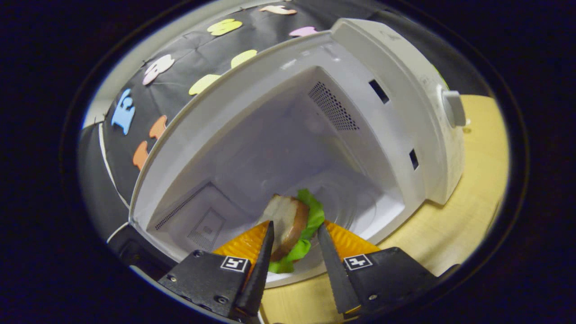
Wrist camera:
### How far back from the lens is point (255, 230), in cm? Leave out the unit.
10.9

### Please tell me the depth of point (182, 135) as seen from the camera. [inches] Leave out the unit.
2.9

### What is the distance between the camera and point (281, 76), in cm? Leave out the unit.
7.2

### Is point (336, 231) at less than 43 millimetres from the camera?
no

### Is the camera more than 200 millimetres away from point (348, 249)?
no

